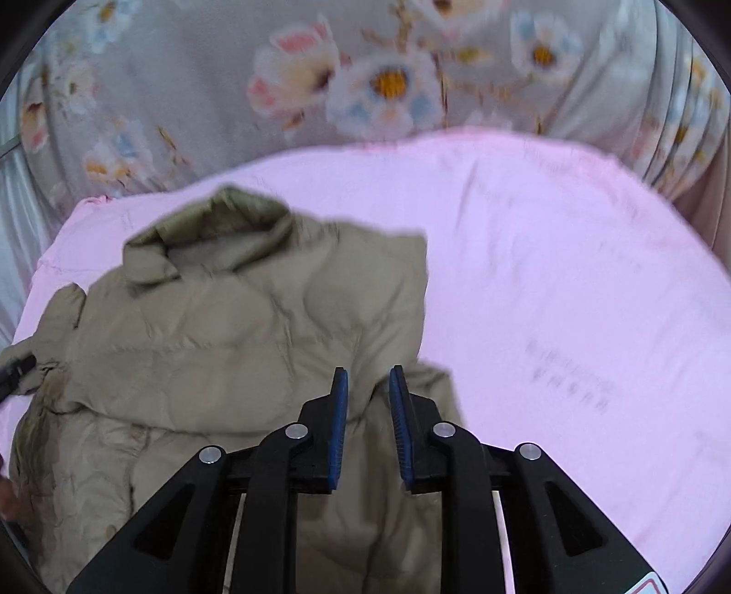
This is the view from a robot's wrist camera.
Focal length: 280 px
Give the depth of the surface at (545,283) relative to the camera.
=> 234 mm.
How far do you reckon the surface at (274,273) is from the surface at (422,172)?
=> 299 mm.
Looking at this photo, what's the depth of the surface at (354,268)?
=> 223 mm.
I'm trying to figure out if the surface at (395,211) or the surface at (566,264) is closer to the camera. Which?
=> The surface at (566,264).
Between the surface at (274,273) and the surface at (422,172), what's closest to the camera?
=> The surface at (274,273).
What distance is there between the surface at (550,436) and the surface at (545,283)?
=> 150 mm.
does the surface at (550,436) sit further than 57 mm away from the lens
=> Yes.
